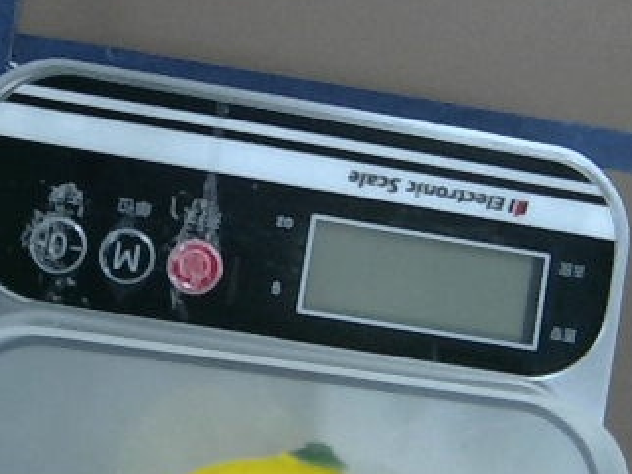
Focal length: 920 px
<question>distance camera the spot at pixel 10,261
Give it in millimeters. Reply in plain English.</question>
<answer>From the viewpoint of this photo, the spot at pixel 10,261 is 181 mm away.</answer>
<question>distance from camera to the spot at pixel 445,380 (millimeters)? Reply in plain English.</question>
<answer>The camera is separated from the spot at pixel 445,380 by 189 mm.</answer>
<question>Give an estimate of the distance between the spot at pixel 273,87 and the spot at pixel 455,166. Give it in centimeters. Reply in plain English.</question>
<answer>As the crow flies, the spot at pixel 273,87 to the spot at pixel 455,166 is 4.6 cm.</answer>
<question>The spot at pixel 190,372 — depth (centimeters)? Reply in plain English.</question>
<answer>Seen from the camera, the spot at pixel 190,372 lies at a depth of 17.5 cm.</answer>
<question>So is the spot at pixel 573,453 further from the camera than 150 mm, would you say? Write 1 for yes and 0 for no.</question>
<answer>1</answer>
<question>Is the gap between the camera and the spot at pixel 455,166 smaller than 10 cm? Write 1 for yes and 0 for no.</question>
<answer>0</answer>
